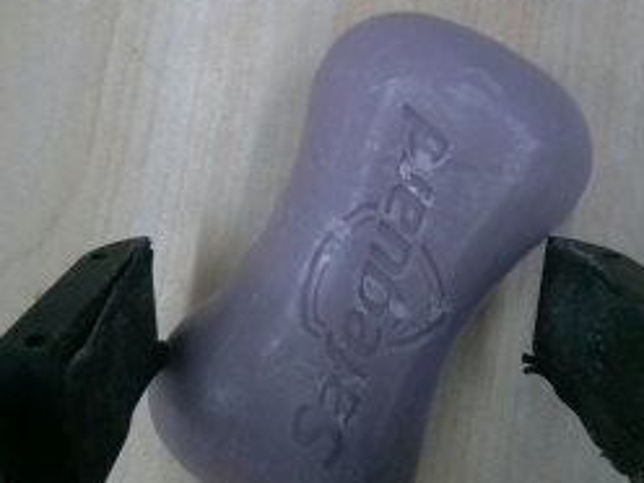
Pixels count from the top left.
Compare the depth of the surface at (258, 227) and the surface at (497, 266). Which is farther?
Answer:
surface at (258, 227)
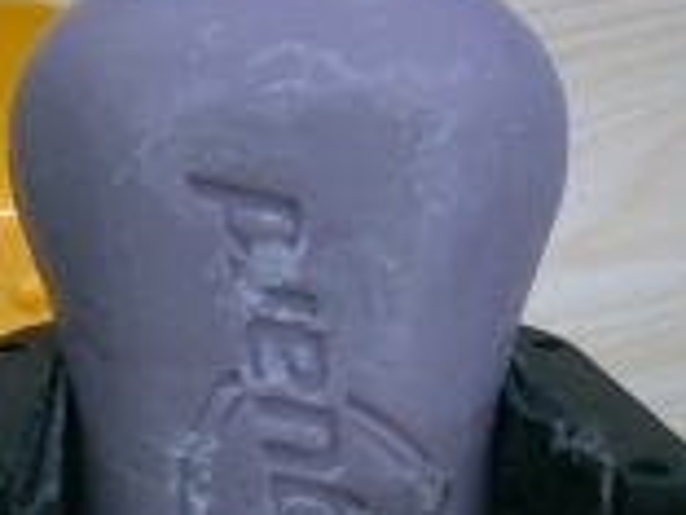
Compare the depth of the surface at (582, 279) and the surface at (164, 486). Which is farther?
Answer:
surface at (582, 279)
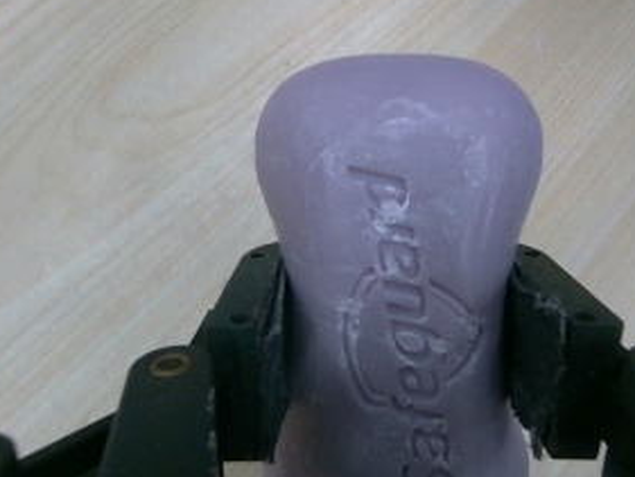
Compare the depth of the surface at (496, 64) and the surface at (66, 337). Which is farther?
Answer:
surface at (496, 64)
